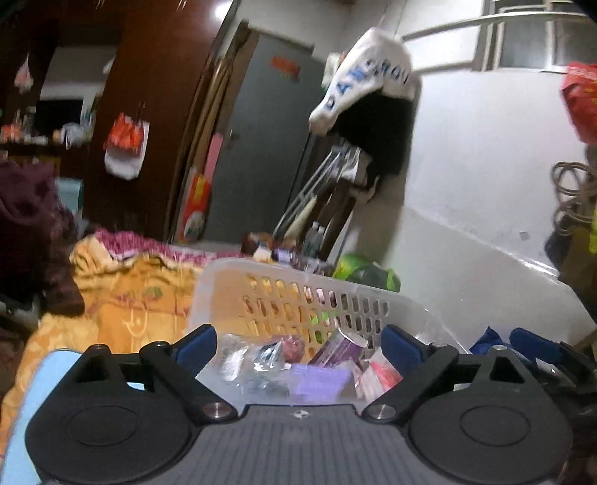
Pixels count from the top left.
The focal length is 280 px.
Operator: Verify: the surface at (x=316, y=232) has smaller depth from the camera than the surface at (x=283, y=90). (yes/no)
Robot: yes
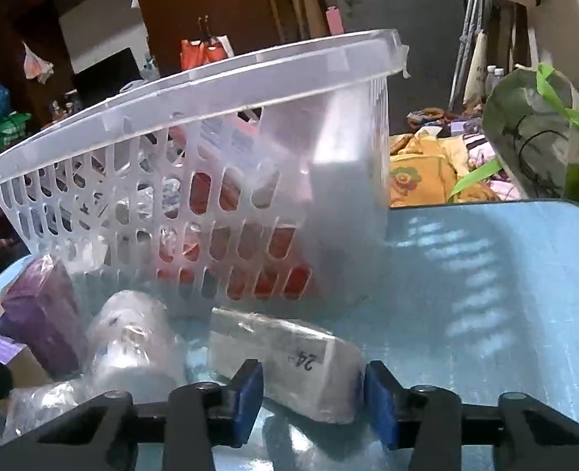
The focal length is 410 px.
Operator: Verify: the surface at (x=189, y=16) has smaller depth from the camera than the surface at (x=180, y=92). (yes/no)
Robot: no
